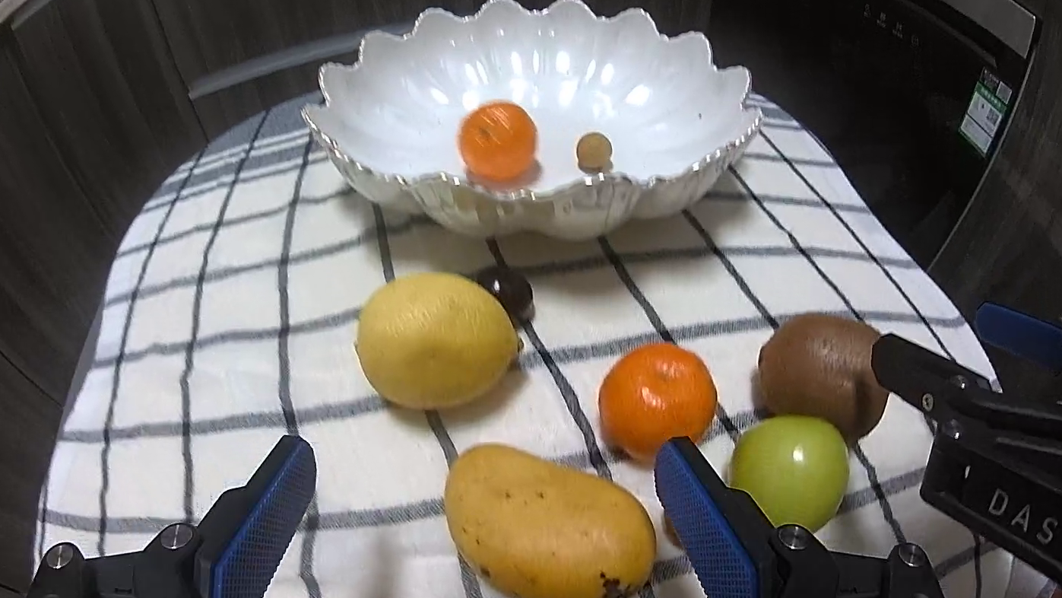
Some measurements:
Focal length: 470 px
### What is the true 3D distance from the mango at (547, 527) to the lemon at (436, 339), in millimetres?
74 millimetres.

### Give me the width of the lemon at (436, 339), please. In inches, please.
2.3 inches.

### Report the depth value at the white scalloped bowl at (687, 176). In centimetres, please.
18.9 centimetres.

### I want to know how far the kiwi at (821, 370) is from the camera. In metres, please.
0.146 metres.

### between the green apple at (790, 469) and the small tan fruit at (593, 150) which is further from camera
The small tan fruit.

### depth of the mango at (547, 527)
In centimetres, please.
13.0 centimetres.

